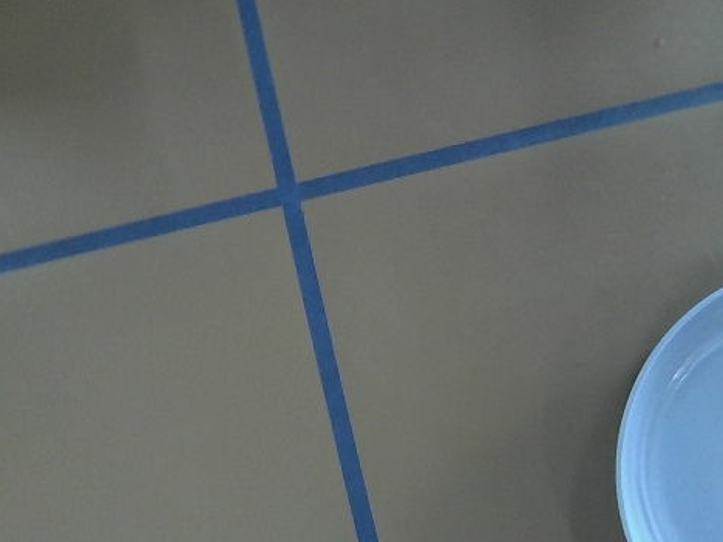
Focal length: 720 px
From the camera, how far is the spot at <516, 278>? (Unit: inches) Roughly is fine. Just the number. 15
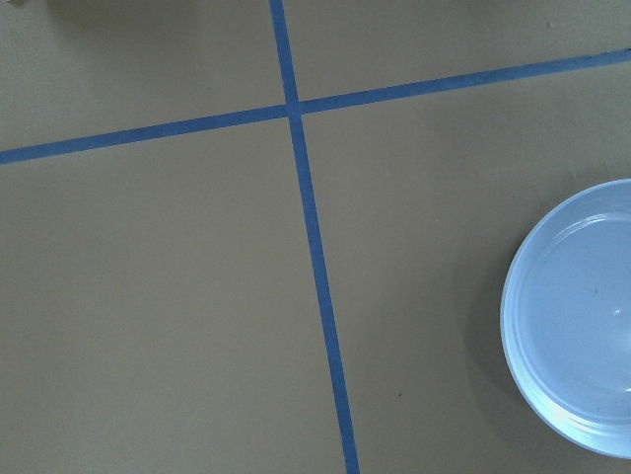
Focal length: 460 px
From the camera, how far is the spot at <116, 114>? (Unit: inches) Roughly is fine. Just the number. 14
